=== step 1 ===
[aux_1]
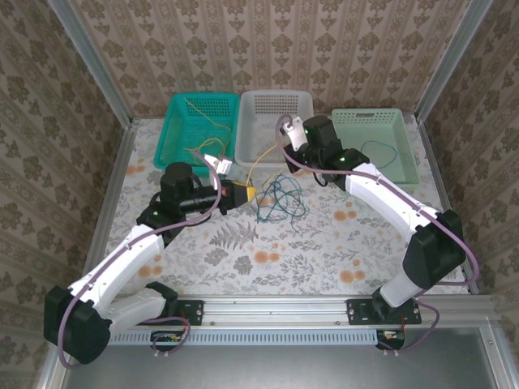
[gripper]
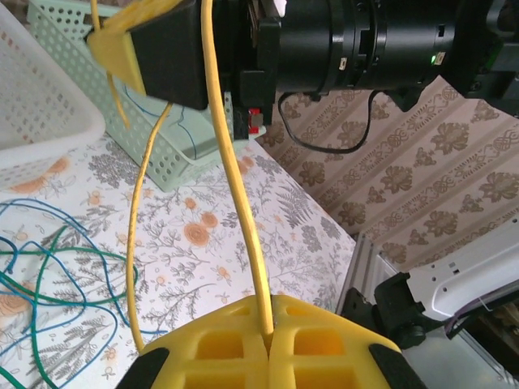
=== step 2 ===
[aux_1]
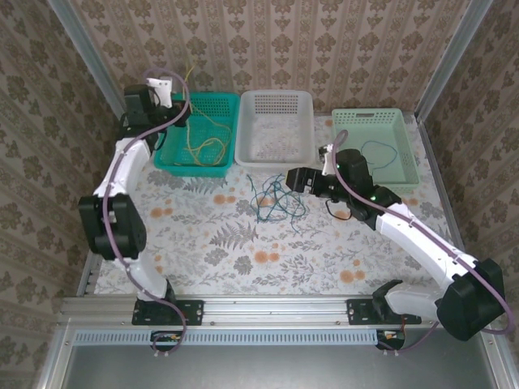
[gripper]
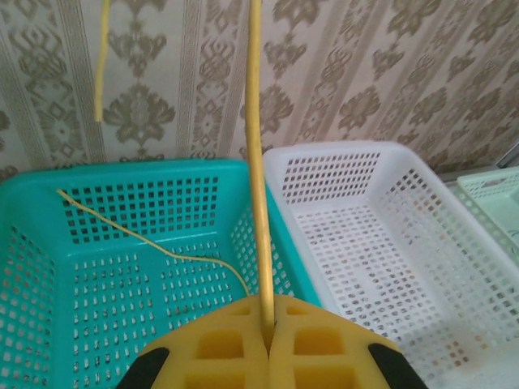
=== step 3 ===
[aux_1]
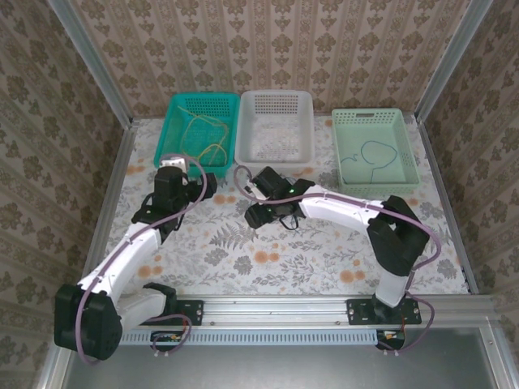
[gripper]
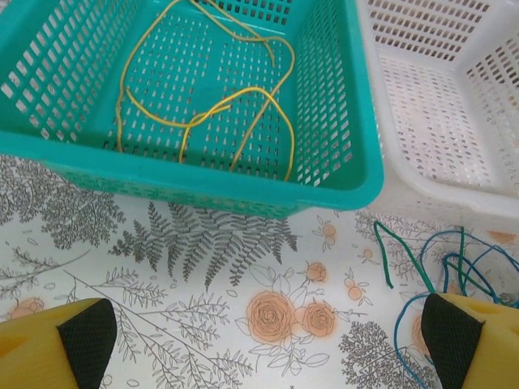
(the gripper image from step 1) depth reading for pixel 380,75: 18.4 cm.
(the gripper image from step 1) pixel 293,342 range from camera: 6.9 cm.
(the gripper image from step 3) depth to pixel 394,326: 27.2 cm.
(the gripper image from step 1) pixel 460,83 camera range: 18.4 cm.
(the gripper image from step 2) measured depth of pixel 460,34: 39.3 cm.
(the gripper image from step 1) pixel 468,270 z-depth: 37.4 cm.
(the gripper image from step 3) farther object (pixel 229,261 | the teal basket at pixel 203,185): Pixel 229,261.
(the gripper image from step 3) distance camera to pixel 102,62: 30.6 cm.
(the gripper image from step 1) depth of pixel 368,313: 48.9 cm.
